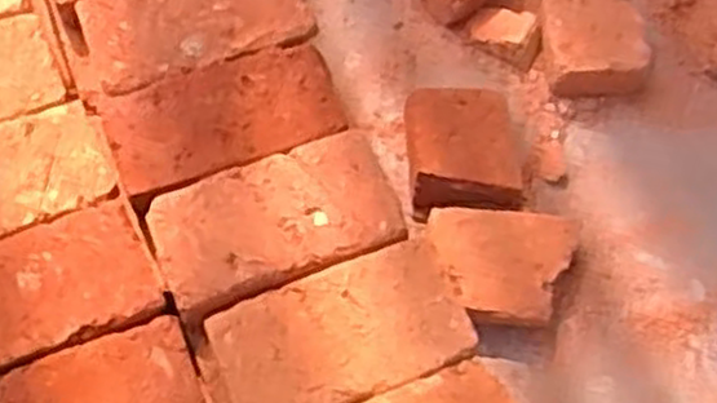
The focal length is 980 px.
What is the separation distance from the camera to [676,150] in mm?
1040

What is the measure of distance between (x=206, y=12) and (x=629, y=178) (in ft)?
1.53

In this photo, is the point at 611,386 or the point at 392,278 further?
the point at 611,386

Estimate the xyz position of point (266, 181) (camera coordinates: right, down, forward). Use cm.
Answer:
(-7.6, -1.6, 79.5)

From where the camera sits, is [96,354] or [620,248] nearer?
[96,354]

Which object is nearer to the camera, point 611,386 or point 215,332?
point 215,332

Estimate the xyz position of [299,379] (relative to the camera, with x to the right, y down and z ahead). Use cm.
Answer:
(-4.6, 13.5, 73.5)

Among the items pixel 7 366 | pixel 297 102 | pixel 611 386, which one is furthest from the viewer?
pixel 611 386

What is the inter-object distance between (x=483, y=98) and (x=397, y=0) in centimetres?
17.2

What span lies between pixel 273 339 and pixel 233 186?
5.19 inches

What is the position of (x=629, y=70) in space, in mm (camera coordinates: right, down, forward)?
(277, -134, 1021)

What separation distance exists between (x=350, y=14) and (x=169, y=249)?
1.384 feet

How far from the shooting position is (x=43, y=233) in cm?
76.3

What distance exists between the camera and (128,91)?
0.83 m

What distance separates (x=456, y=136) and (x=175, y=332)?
0.36m

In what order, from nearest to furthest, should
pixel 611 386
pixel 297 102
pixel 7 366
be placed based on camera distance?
pixel 7 366, pixel 297 102, pixel 611 386

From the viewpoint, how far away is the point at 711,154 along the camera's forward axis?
104.2 centimetres

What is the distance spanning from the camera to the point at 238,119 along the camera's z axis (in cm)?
81.8

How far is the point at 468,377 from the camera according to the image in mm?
745

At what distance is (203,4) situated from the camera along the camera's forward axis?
864 mm

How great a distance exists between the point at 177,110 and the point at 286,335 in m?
0.22

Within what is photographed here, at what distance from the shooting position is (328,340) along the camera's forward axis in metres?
0.75

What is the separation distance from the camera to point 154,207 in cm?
78.2
